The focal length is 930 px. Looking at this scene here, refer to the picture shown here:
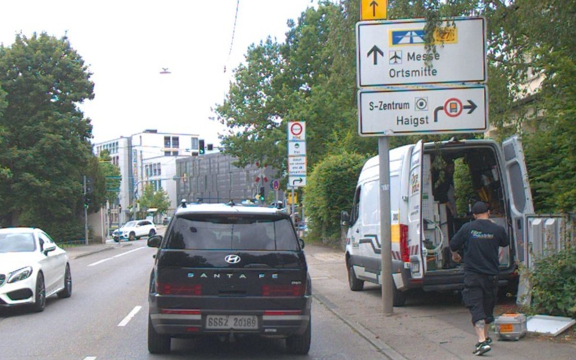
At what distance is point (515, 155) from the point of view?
47.7ft

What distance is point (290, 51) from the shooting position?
55260 millimetres

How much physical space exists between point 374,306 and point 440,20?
5325 mm

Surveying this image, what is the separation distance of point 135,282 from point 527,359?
13.8m

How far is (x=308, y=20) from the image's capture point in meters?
55.2

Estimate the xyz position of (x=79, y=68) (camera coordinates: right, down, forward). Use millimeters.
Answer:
(-11525, -5842, 50970)

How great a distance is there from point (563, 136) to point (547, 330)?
3153mm

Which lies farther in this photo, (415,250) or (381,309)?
(381,309)

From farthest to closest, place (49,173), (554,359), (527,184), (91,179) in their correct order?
(91,179) > (49,173) > (527,184) > (554,359)

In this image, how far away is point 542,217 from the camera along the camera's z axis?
13.6 metres

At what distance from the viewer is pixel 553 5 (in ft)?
43.4

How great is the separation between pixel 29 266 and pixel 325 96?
36.2 meters

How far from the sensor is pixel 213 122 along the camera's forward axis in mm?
54513

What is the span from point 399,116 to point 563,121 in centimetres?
302

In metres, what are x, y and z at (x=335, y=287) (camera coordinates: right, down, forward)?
(1.04, 2.25, 20.37)

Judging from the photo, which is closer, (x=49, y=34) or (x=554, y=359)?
(x=554, y=359)

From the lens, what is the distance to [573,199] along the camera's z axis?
508 inches

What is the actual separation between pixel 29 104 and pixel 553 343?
43.1 metres

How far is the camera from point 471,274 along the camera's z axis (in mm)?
10506

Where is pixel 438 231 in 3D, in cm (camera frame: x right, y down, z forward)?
(246, 81, 1531)

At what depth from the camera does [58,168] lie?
50061 mm

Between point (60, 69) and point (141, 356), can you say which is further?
point (60, 69)

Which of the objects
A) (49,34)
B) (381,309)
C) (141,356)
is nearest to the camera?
(141,356)
